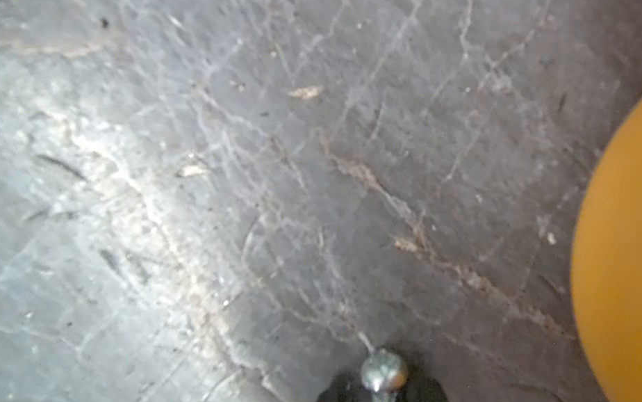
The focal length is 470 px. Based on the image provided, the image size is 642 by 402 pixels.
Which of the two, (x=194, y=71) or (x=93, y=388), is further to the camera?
(x=93, y=388)

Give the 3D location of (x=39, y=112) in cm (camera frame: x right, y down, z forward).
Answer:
(-4.8, -1.5, 8.8)

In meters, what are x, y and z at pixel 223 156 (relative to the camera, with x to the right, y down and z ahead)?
(-0.017, -0.008, 0.088)

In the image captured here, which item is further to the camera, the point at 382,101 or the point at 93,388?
the point at 93,388

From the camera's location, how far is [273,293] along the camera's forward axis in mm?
96

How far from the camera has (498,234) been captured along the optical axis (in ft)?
0.29

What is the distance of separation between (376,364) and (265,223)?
3.5 centimetres

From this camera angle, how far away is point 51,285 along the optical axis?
0.10 meters

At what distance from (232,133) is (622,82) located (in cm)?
7.2

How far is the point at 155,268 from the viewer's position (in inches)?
3.77

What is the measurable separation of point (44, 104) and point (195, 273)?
0.04 m

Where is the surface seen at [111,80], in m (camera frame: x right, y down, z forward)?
(-0.036, -0.020, 0.086)

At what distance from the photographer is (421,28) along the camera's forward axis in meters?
0.08

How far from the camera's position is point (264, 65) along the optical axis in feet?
0.27

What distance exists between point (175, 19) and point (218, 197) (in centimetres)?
3.0

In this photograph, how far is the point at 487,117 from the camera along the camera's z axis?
0.08 metres

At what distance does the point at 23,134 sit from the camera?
0.09 meters

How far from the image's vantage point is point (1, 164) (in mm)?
92

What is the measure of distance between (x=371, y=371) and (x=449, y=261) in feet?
0.09

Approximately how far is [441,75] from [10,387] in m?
0.10
